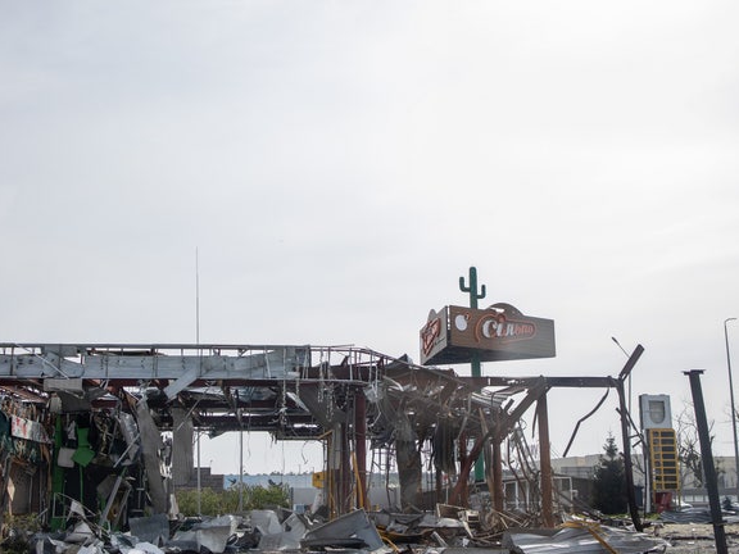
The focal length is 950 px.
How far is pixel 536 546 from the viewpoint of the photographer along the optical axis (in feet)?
59.1

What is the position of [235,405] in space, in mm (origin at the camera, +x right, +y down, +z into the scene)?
(-3832, 3689, 27152)

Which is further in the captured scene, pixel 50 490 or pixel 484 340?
pixel 484 340

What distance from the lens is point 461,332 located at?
32570mm

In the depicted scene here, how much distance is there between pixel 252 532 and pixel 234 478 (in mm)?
42777

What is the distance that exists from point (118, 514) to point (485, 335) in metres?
14.9

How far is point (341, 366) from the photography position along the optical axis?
81.2ft

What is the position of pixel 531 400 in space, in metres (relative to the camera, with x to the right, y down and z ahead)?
(4.22, 3.22, 24.93)

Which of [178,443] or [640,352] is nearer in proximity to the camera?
[640,352]

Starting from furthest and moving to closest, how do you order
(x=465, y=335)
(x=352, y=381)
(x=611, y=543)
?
(x=465, y=335) > (x=352, y=381) > (x=611, y=543)

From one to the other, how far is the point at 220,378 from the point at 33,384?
479 centimetres

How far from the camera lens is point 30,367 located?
23474 millimetres

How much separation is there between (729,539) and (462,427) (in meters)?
6.94

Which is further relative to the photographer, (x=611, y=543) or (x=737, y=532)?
(x=737, y=532)

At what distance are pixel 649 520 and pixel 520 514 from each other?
944 cm

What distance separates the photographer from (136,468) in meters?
28.8

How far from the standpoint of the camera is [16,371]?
2343cm

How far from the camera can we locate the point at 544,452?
2486 cm

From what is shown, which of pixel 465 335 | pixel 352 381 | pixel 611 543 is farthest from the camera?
pixel 465 335

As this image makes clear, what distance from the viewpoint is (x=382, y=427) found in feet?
91.7

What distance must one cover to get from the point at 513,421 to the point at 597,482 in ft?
70.8

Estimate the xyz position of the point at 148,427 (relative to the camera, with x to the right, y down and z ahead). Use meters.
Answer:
(-5.46, 3.72, 23.39)

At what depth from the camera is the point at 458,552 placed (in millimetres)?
18853
